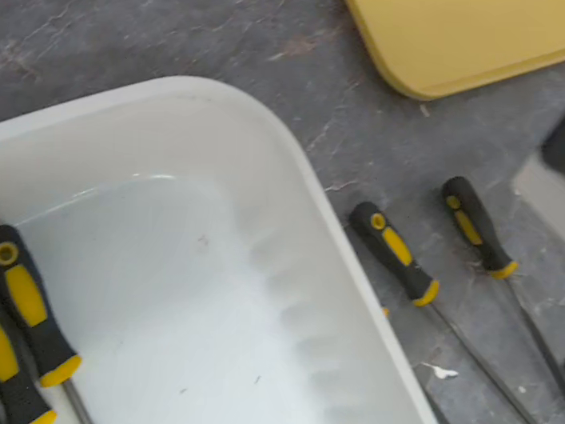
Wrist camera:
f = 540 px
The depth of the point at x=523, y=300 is 34.7 centimetres.
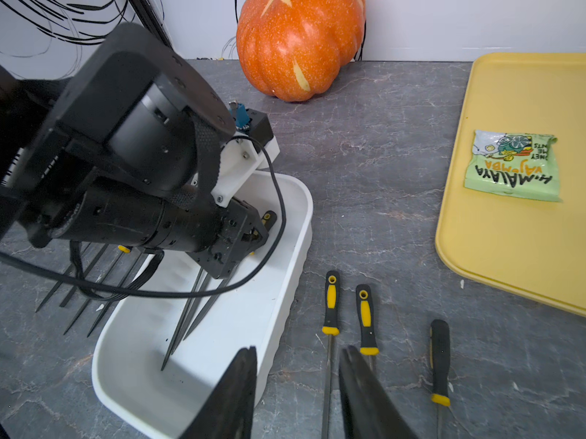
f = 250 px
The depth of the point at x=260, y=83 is 43.6 centimetres.
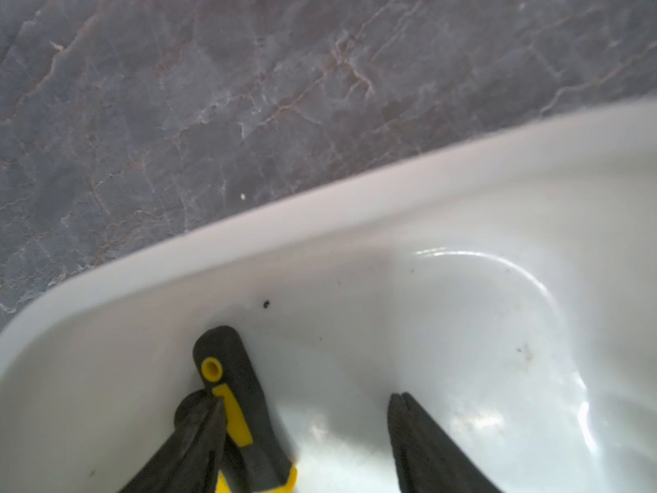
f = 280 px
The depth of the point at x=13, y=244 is 12.0 centimetres.
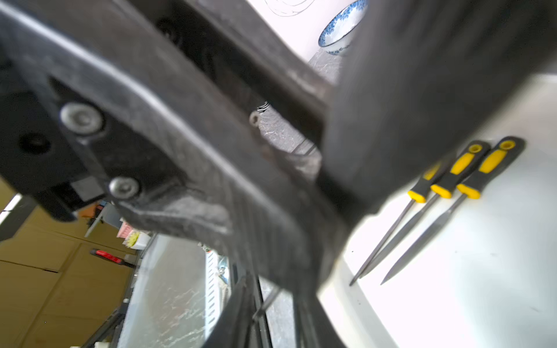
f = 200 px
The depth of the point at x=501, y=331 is 13.7 centimetres.
